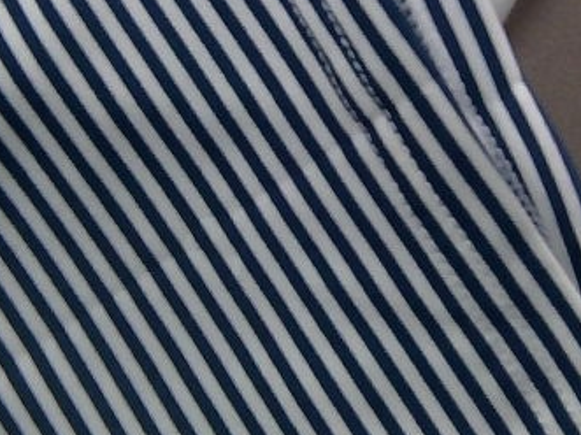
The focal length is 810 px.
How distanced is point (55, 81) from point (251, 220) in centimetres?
5.1

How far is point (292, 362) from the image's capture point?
0.562ft

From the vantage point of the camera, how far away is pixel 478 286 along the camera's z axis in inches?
6.65

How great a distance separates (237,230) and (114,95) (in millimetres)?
38

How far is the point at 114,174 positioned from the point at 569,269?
0.321ft

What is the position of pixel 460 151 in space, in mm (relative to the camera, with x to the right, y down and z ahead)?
(35, -14, 166)

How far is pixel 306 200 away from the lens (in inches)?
6.77

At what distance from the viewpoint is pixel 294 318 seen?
6.75 inches

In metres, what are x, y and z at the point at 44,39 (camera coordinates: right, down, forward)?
(-0.052, -0.038, 0.172)

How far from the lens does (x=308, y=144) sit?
0.17 meters

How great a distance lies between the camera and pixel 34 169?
0.17 meters

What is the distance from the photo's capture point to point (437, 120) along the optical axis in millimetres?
166

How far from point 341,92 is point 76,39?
0.06 meters

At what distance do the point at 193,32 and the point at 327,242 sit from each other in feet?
0.17

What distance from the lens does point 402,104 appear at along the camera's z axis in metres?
0.17

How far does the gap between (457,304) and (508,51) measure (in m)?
0.05

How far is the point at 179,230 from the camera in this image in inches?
6.84

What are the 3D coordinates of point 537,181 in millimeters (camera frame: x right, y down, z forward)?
(52, -8, 168)
